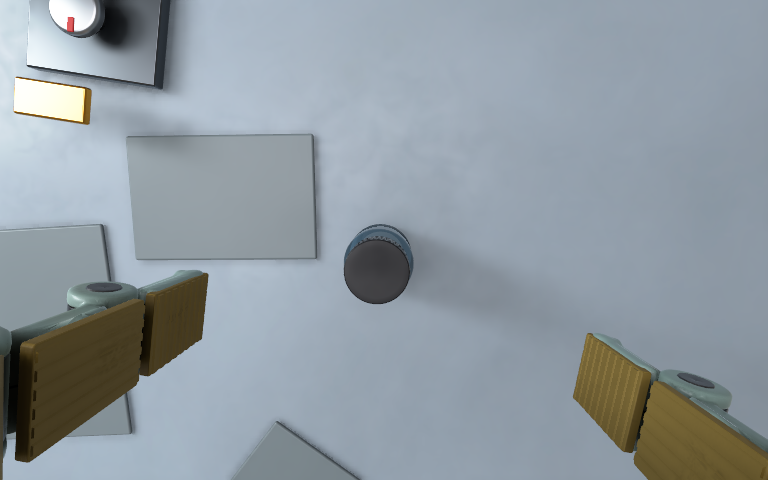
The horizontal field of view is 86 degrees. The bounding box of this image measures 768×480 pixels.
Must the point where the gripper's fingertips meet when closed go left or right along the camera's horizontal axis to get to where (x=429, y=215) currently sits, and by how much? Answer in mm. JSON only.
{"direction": "right", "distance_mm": 40}

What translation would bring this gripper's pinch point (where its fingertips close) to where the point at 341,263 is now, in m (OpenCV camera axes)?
(-0.046, -0.021, 0.213)

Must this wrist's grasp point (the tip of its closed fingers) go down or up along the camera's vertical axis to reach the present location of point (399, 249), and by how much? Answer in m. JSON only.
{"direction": "up", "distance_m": 0.037}

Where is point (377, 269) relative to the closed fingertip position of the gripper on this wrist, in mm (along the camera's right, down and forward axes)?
(-9, -22, 121)

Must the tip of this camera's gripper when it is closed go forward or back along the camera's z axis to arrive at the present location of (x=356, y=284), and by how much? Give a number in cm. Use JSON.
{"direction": "forward", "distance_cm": 12.3}

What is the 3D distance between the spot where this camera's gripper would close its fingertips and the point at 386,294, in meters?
0.124

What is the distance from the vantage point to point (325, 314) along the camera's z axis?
415mm

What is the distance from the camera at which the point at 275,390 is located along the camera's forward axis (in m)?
0.426

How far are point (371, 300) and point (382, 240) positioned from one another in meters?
0.047

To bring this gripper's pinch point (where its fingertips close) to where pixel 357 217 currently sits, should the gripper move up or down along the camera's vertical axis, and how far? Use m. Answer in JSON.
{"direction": "up", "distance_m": 0.066}

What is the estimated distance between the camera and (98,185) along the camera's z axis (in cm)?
40.5

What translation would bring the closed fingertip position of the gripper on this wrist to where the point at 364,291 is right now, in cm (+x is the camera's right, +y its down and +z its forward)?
(-1.9, -0.5, 12.4)

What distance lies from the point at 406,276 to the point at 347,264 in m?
0.046

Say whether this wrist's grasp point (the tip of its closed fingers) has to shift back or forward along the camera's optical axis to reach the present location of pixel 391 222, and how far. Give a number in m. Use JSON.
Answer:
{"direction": "forward", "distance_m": 0.207}

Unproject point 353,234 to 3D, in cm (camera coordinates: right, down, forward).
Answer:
(-3.0, -0.5, 40.4)

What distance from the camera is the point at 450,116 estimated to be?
15.30 inches

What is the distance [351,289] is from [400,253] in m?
0.047

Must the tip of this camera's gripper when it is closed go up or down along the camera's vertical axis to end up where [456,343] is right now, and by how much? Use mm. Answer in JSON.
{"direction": "down", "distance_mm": 59}

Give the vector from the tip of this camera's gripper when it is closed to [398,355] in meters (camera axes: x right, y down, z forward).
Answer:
(0.011, 0.072, 0.223)

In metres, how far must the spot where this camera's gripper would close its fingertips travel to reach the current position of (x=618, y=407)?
0.096
